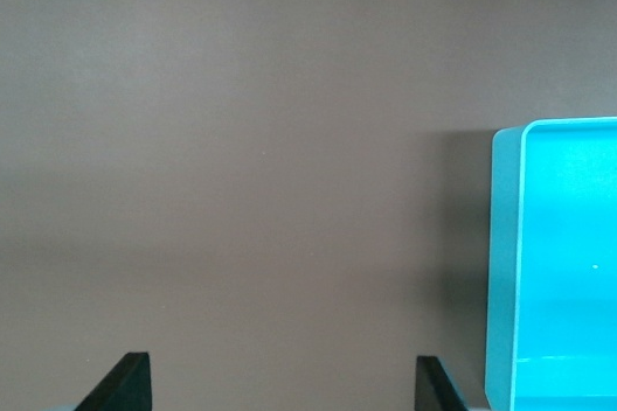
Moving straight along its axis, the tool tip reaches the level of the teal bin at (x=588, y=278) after 30.7 cm.
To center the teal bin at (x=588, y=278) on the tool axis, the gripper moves 30.3 cm right and 5.9 cm down.
